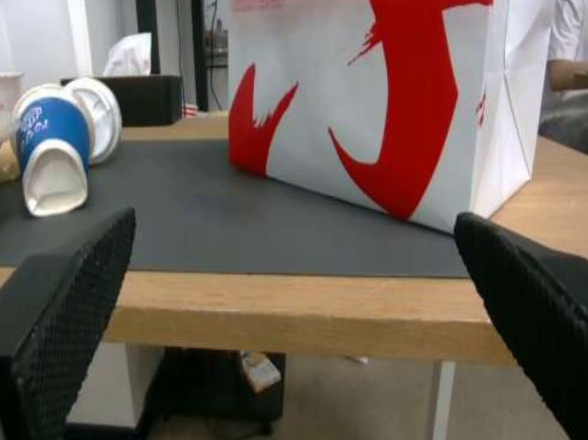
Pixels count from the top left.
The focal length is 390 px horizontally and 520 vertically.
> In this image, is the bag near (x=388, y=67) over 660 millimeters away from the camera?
Nope
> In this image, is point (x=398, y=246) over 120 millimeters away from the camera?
Yep
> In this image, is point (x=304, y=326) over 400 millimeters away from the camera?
Nope
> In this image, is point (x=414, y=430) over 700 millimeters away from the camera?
Yep
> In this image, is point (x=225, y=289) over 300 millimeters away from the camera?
Nope
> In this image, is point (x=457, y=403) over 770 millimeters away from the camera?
Yep
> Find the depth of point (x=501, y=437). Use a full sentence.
From the viewpoint of this photo, point (x=501, y=437) is 1183 millimeters away.
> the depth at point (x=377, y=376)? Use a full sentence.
The camera is separated from point (x=377, y=376) by 1380 millimeters.
